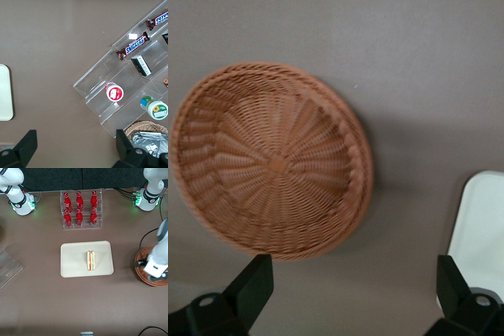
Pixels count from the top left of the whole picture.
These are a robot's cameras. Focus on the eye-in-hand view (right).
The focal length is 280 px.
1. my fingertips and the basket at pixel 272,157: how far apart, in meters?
about 0.314 meters
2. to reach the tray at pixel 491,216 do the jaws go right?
yep
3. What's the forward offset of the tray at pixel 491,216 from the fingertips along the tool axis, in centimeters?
about 27.5 centimeters
